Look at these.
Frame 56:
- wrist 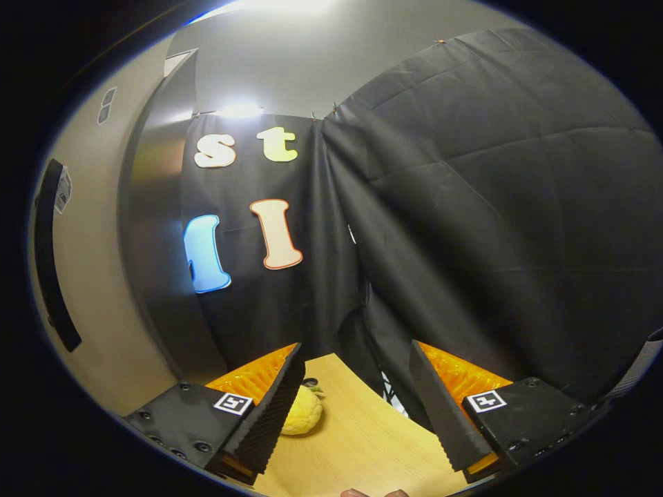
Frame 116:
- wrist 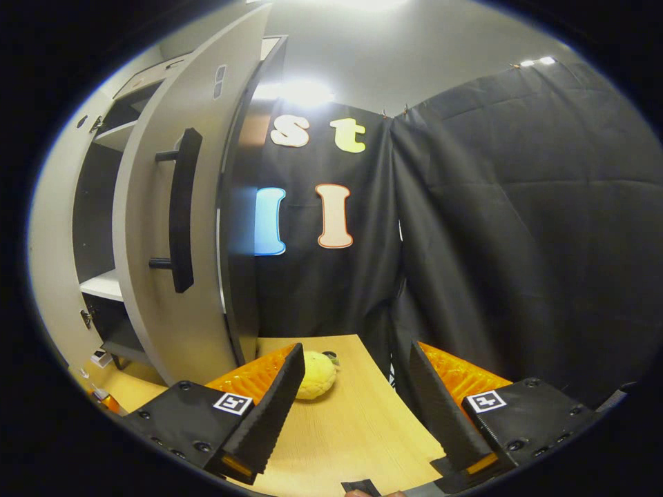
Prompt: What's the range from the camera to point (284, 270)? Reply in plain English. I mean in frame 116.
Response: The camera is 837 millimetres from point (284, 270).

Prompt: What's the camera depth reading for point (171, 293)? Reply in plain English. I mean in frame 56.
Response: I'd say 324 millimetres.

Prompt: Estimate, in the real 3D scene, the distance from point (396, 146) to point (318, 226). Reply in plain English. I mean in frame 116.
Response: Close to 671 millimetres.

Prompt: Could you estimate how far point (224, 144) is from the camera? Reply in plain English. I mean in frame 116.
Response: 294 millimetres, roughly.

